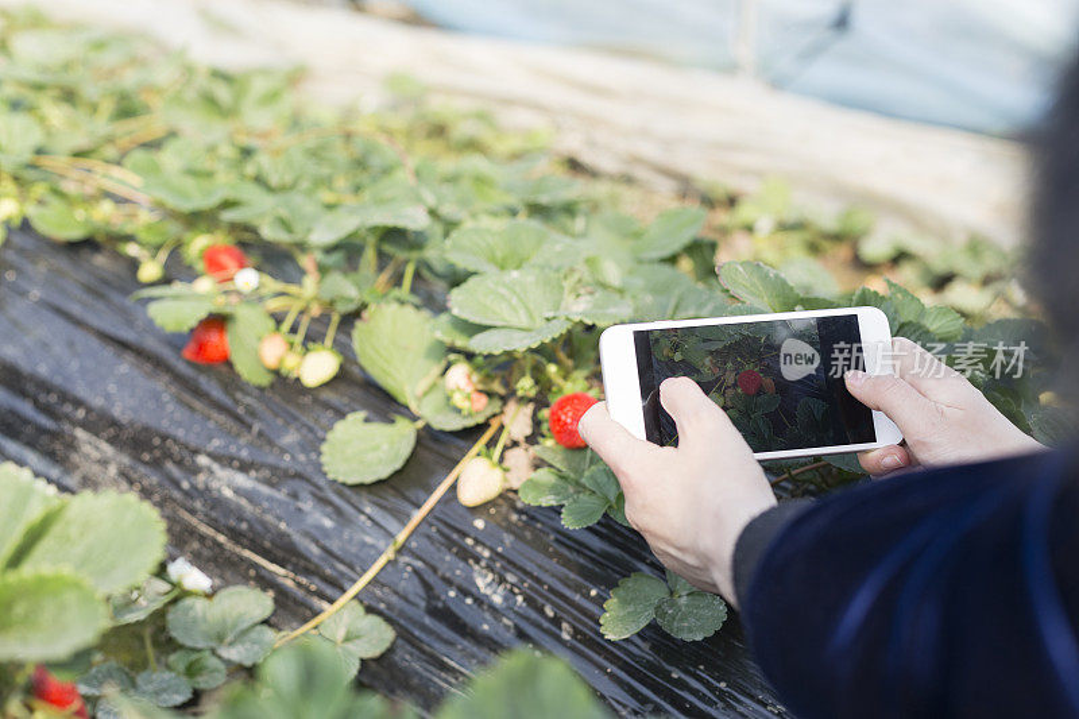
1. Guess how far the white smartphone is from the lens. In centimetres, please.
From the lens, the white smartphone is about 53.9 centimeters away.
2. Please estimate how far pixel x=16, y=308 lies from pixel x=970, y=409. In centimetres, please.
The 3D distance between pixel x=16, y=308 and pixel x=970, y=409 comes to 67.0 centimeters.
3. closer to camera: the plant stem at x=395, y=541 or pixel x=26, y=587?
From the camera's viewpoint, the closer of the plant stem at x=395, y=541 and pixel x=26, y=587 is pixel x=26, y=587.
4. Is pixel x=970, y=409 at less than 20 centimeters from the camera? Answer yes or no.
no
